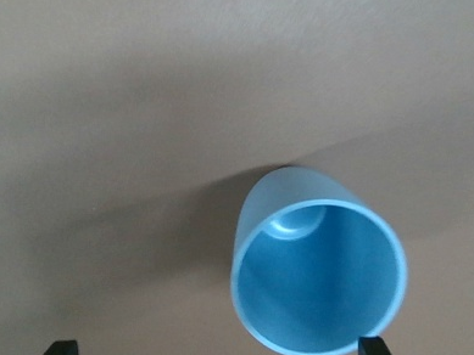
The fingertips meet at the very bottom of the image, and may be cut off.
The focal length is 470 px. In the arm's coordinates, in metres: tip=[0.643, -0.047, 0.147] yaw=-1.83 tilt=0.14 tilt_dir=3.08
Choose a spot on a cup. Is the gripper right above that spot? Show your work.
Cup: pixel (318, 280)
Spot straight below the gripper: (226, 207)
Offset right in the picture ~ 0.053 m
Offset up in the picture ~ -0.029 m
Picture right, in the arm's axes = (cos(yaw), sin(yaw)) = (cos(-1.83), sin(-1.83)) = (-0.256, -0.967)
Picture up, in the arm's axes = (-sin(yaw), cos(yaw)) = (0.967, -0.256)
Move = offset right * picture right + offset up * picture up = 0.053 * (-0.256, -0.967) + (-0.029) * (0.967, -0.256) = (-0.042, -0.044) m
Goal = tip + move = (0.643, -0.047) + (-0.042, -0.044) = (0.601, -0.091) m
Distance to move = sqrt((-0.042)**2 + (-0.044)**2) = 0.061 m
Lined up (within 0.02 m)? 0.061 >= 0.02, so no
